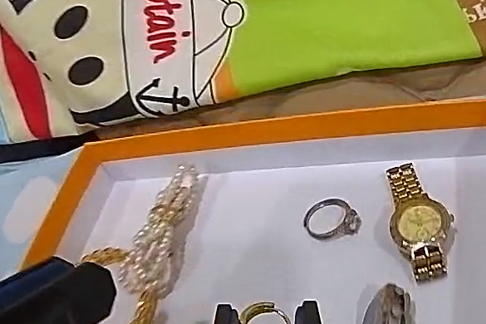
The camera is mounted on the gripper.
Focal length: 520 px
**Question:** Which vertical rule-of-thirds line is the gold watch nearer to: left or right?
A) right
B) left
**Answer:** A) right

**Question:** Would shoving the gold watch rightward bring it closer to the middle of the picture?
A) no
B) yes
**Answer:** A) no

